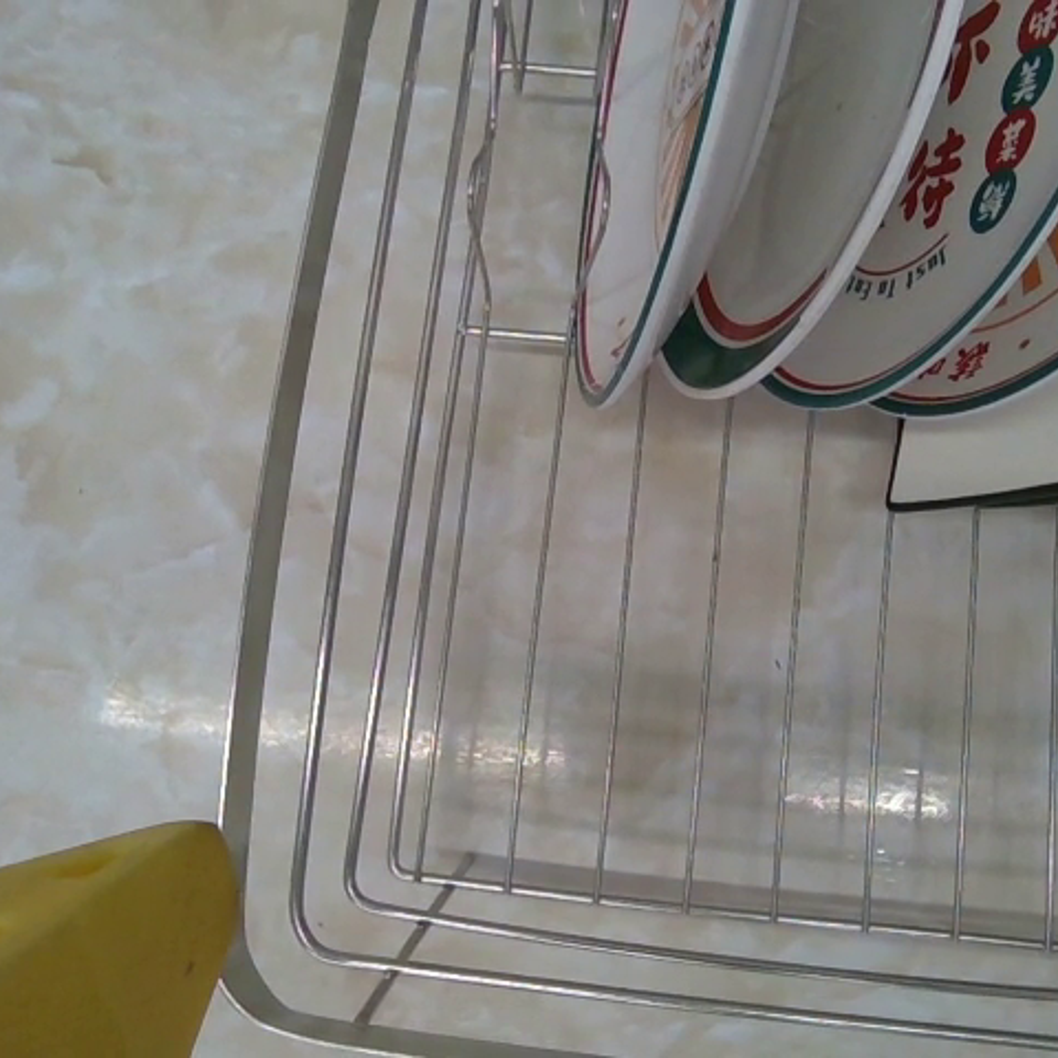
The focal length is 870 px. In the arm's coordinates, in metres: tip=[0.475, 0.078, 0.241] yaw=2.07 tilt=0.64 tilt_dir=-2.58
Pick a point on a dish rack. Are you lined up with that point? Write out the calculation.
Dish rack: pixel (686, 750)
Where the gripper would land if lowered vertically: (680, 751)
Error right in the image ≈ 0.002 m
Error up in the image ≈ 0.000 m
Image right, in the arm's axes = (cos(yaw), sin(yaw)) = (cos(2.07), sin(2.07)) = (-0.479, 0.878)
Image up, in the arm's axes = (-sin(yaw), cos(yaw)) = (-0.878, -0.479)
Move = error right · image right + error up · image up = 0.002 · (-0.479, 0.878) + 0.000 · (-0.878, -0.479) = (-0.001, 0.002) m
Target = tip + move = (0.475, 0.078) + (-0.001, 0.002) = (0.474, 0.080) m
Distance to move = √((-0.001)² + 0.002²) = 0.002 m
Lined up (within 0.02 m)? 0.002 < 0.02, so yes
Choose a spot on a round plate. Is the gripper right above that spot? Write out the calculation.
Round plate: pixel (1039, 71)
Where the gripper would land if lowered vertically: (680, 751)
Error right in the image ≈ 0.092 m
Error up in the image ≈ 0.169 m
Image right, in the arm's axes = (cos(yaw), sin(yaw)) = (cos(2.07), sin(2.07)) = (-0.479, 0.878)
Image up, in the arm's axes = (-sin(yaw), cos(yaw)) = (-0.878, -0.479)
Move = error right · image right + error up · image up = 0.092 · (-0.479, 0.878) + 0.169 · (-0.878, -0.479) = (-0.192, 0.000) m
Target = tip + move = (0.475, 0.078) + (-0.192, 0.000) = (0.283, 0.078) m
Distance to move = √((-0.192)² + 0.000²) = 0.192 m
Lined up (within 0.02 m)? 0.192 ≥ 0.02, so no
